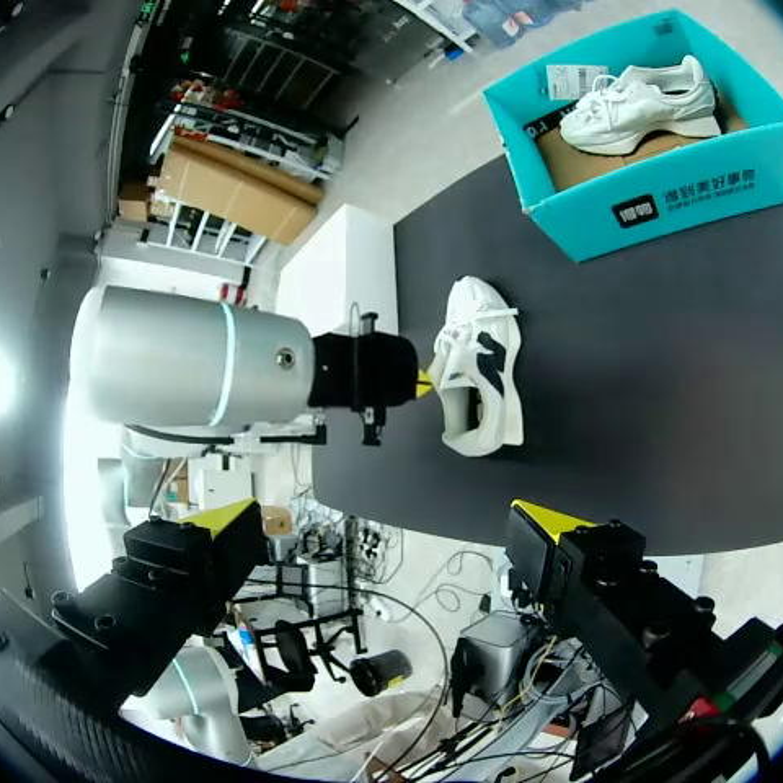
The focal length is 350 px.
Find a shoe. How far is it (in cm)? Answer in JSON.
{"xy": [477, 343], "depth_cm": 48.3}
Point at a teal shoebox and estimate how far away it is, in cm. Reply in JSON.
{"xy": [601, 204], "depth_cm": 29.8}
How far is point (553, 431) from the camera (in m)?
0.45
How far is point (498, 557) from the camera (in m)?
1.21
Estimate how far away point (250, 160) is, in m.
2.70
